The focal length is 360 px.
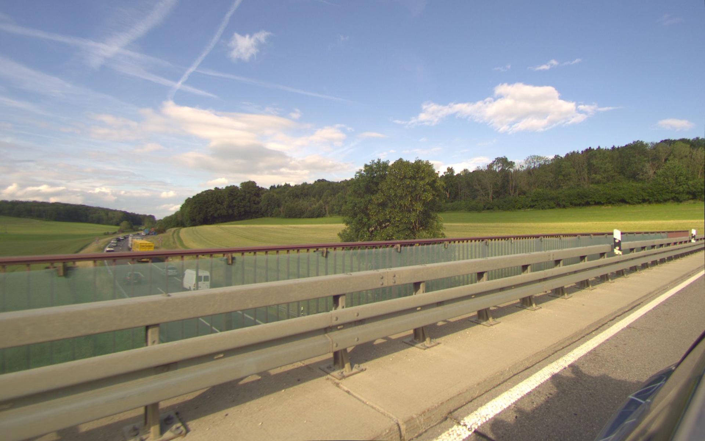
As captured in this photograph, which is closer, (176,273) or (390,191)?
(390,191)

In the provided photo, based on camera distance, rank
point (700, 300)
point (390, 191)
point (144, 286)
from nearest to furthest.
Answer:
1. point (700, 300)
2. point (390, 191)
3. point (144, 286)

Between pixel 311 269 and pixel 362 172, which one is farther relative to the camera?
pixel 311 269

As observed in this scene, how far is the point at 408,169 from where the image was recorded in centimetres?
3218

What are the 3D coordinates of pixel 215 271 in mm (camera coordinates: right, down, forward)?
(-20208, 8037, 55764)

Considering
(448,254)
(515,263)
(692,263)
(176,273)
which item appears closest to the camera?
(515,263)

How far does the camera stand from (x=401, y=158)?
3394cm

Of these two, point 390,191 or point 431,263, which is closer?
point 431,263

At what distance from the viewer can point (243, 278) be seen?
4732cm

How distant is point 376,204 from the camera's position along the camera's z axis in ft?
114

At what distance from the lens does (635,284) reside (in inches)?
305

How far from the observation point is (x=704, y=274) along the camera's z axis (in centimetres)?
1027

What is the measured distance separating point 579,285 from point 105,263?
81036 mm

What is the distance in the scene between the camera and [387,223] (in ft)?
128

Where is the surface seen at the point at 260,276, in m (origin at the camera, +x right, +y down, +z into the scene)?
(-11.77, 7.75, 49.02)

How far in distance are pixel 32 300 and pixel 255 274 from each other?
2310cm

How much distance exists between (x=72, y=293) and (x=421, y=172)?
37183mm

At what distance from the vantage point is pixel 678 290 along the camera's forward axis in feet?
25.0

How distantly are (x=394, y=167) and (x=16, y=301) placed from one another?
36.2m

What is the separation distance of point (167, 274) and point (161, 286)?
8843 mm

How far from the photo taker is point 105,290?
3871 centimetres

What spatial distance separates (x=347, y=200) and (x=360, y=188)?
7.70 feet

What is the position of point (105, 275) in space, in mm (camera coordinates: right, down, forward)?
(-33166, 7790, 50002)
